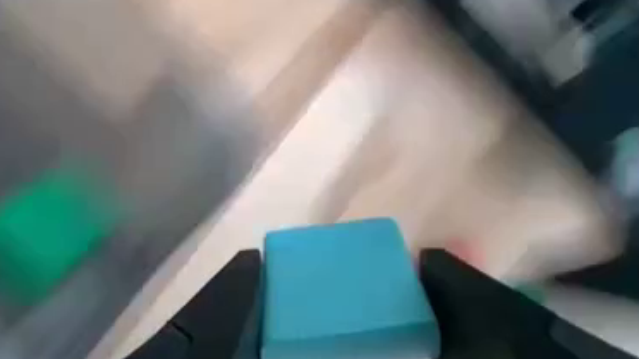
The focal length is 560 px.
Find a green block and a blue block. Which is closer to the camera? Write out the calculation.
Green block: pixel (23, 255), depth ≈ 18.6 cm
Blue block: pixel (351, 320), depth ≈ 8.5 cm
Depths: 8.5 < 18.6
Closer: blue block
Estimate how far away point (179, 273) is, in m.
0.224
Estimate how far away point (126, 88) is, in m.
0.247
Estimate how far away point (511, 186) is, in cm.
38.5
